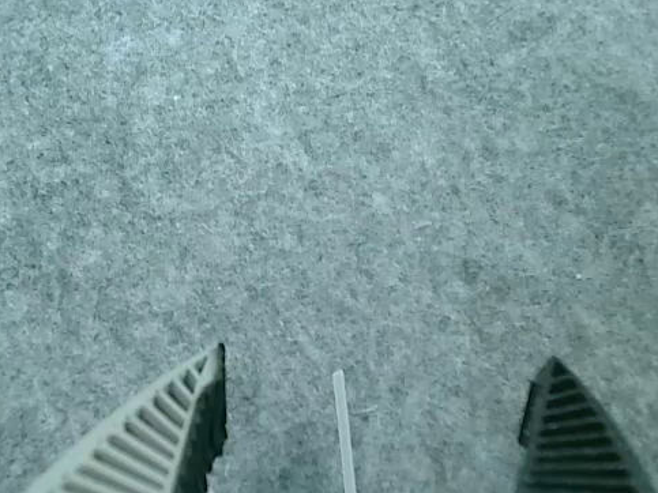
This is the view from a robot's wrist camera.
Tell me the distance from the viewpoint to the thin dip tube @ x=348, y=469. The distance from the camera to the thin dip tube @ x=348, y=469 comes out to 0.155m.
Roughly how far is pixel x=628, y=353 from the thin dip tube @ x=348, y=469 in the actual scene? From pixel x=628, y=353 to the thin dip tube @ x=348, y=469 it is 0.092m.
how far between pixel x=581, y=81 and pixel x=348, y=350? Pixel x=581, y=81 and pixel x=348, y=350 sit about 0.124m from each other.
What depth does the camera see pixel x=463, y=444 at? From where the picture was taken, pixel x=463, y=444 is about 0.169m away.
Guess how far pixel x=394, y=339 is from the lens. The range from the camera to pixel x=394, y=339 is 0.177m.
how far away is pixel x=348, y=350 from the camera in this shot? Seen from the camera, pixel x=348, y=350 lies at a depth of 0.174m.
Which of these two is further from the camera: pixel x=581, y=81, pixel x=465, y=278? Between pixel x=581, y=81 and pixel x=465, y=278, the one lying at greater depth is pixel x=581, y=81.
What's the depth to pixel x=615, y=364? The range from the camera to pixel x=615, y=364 is 0.184m.
